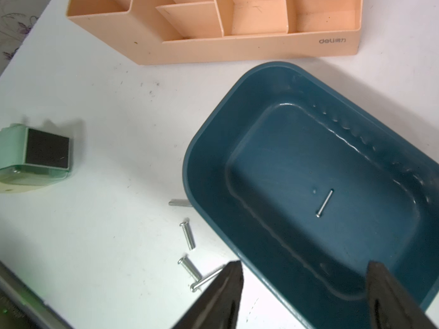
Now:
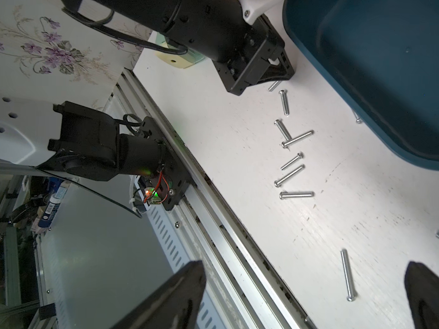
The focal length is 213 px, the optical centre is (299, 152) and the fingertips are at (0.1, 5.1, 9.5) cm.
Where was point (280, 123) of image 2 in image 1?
[186, 261]
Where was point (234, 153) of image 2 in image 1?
[127, 306]
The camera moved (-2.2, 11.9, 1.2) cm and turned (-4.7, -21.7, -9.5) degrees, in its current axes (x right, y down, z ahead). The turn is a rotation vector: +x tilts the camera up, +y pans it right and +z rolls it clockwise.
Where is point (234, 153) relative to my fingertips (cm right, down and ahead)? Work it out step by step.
Match in image 1: (127, 306)
Lens distortion: small, but non-square pixels can throw off triangulation
Depth ≈ 32.0 cm
Right of the camera = (x − centre x) × depth ÷ focal length = (234 − 299) × 32.0 ÷ 213 = -9.8 cm
Down from the camera = (y − centre y) × depth ÷ focal length = (153 − 152) × 32.0 ÷ 213 = 0.2 cm
From the fingertips = (right, down, depth) − fingertips = (-9.8, 0.2, 32.0) − (0.1, 5.1, 9.5) = (-9.9, -4.9, 22.5) cm
Is that point where the fingertips would close? no
